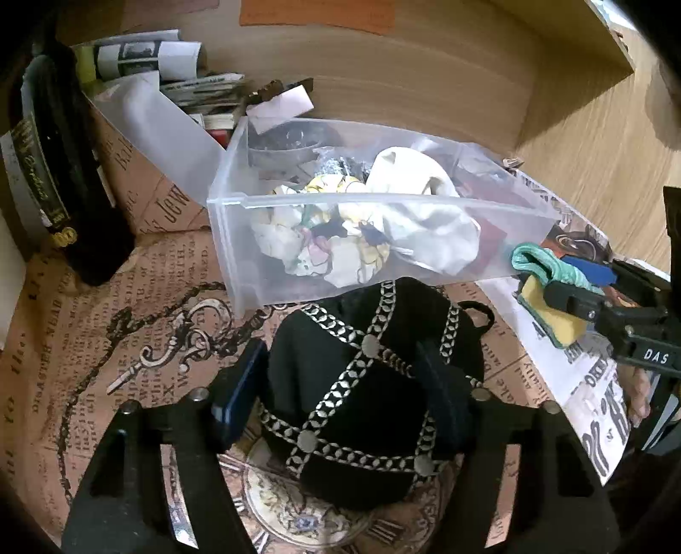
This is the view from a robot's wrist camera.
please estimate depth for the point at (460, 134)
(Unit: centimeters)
38.0 cm.
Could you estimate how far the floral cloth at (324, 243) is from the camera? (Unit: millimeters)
123 mm.
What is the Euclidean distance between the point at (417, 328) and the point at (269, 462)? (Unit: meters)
0.092 m.
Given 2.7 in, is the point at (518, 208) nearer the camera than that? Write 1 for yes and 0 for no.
0
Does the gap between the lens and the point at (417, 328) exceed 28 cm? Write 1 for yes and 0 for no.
0
